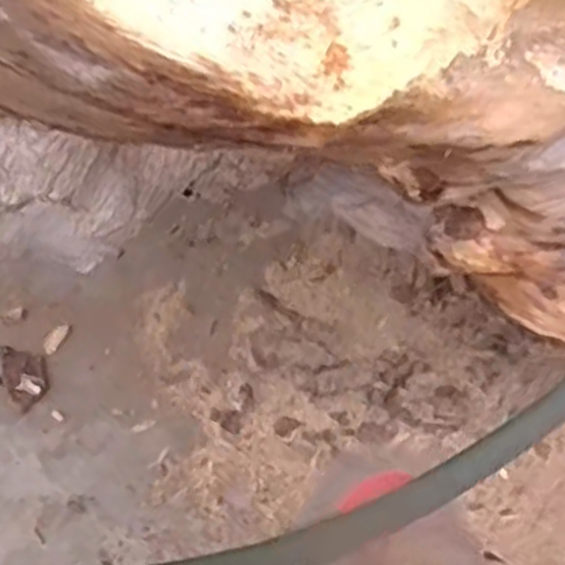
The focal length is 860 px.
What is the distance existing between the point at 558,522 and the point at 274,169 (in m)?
0.448

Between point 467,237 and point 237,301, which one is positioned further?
point 237,301

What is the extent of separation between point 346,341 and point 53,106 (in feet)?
2.199

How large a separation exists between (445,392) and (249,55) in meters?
0.664

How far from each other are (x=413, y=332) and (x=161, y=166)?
0.429m

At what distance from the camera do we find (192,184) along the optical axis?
53.0 cm

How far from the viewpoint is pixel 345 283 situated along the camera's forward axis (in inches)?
35.30

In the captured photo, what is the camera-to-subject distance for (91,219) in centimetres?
49.8

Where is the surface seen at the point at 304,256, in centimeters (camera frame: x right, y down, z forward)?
(2.2, -2.6, 90.8)

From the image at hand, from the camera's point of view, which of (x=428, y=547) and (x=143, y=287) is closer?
(x=428, y=547)

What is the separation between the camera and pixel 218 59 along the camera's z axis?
0.183 meters

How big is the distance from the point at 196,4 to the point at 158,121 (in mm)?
25

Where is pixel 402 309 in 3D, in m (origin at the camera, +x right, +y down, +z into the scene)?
(0.120, 0.029, 0.887)

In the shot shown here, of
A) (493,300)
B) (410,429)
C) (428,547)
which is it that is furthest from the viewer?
(410,429)

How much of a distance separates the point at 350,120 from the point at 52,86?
69 mm

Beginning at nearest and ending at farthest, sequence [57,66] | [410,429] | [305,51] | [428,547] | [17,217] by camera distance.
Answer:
[57,66], [305,51], [428,547], [17,217], [410,429]

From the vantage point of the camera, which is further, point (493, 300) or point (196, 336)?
point (196, 336)

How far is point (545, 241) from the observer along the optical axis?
0.488 m

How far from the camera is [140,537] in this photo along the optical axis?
0.711 metres

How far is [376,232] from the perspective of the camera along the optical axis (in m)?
0.546

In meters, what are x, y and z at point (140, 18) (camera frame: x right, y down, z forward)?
(-0.029, -0.054, 0.180)

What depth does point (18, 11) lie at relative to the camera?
17.6 centimetres

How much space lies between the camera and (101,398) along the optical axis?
2.600 ft
